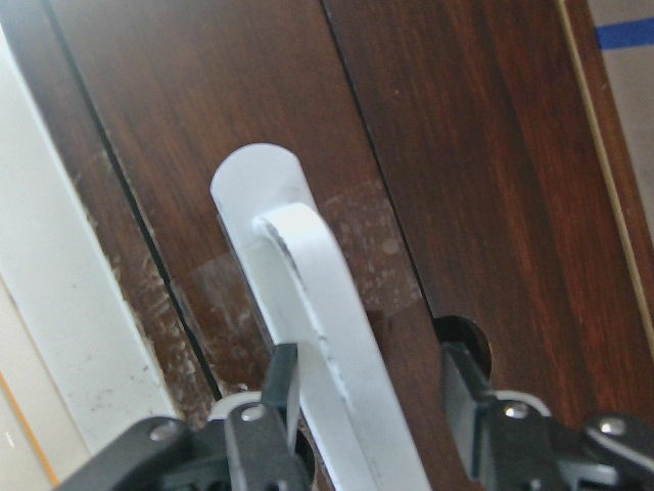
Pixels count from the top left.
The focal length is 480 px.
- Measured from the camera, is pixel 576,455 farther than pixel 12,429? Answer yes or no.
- No
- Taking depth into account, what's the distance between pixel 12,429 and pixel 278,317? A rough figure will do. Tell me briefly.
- I get 8cm.
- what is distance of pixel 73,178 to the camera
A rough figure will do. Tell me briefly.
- 14cm.
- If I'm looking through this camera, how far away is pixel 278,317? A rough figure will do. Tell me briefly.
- 15cm.
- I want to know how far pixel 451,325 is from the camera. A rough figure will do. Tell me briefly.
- Somewhere near 18cm.
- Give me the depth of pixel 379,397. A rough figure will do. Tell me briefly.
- I'd say 13cm.
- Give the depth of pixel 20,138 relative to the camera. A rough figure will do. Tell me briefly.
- About 13cm from the camera.
